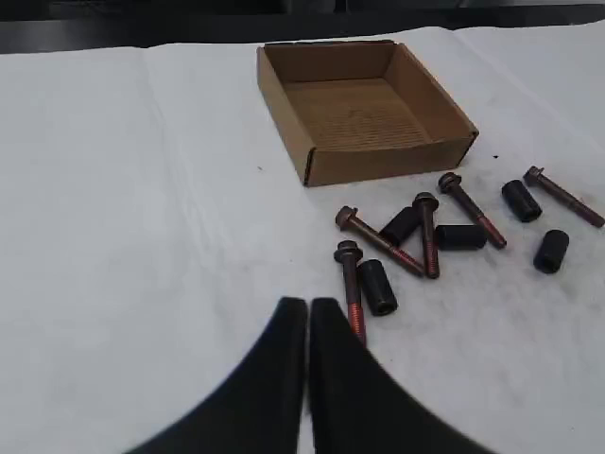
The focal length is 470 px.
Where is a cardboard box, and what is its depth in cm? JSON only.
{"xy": [360, 113], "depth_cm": 45.5}
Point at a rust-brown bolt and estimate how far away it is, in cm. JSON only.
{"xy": [347, 219], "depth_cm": 33.5}
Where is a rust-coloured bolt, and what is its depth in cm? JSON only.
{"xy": [450, 186], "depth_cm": 38.3}
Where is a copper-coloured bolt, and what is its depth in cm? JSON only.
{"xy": [425, 202], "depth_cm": 36.1}
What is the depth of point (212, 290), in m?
0.29
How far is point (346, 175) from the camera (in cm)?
37.4
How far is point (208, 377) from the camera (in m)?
0.26
